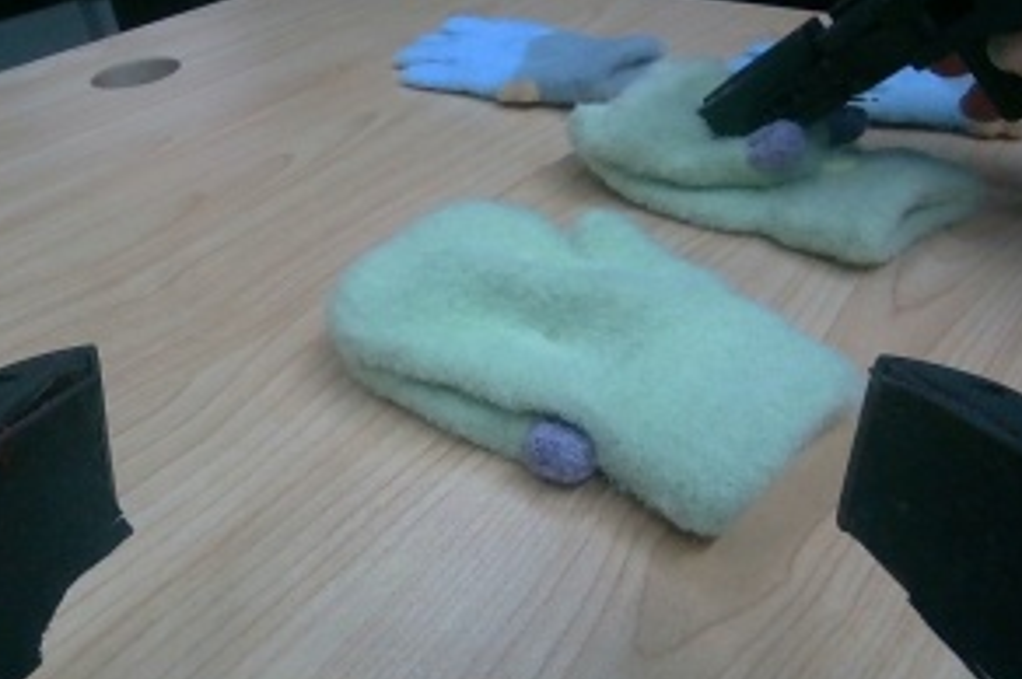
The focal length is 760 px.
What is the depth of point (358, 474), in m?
0.17
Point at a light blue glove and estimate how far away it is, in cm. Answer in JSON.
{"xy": [505, 61], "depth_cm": 35.0}
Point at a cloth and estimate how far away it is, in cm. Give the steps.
Location: (512, 323)
Edges: (381, 245), (797, 453)
Span in pixels = sqrt((797 - 381)^2 + (453 - 245)^2) = 465 px
Physical span ≈ 10.8 cm
Depth = focal length * physical span / span in pixels = 760 * 10.8 / 465 = 17.7 cm
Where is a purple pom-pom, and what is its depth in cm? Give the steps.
Location: (558, 449)
Edges: (523, 453), (593, 453)
Span in pixels = 593 - 523 = 70 px
Physical span ≈ 1.5 cm
Depth = focal length * physical span / span in pixels = 760 * 1.5 / 70 = 16.3 cm
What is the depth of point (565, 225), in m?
0.25
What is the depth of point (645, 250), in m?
0.21
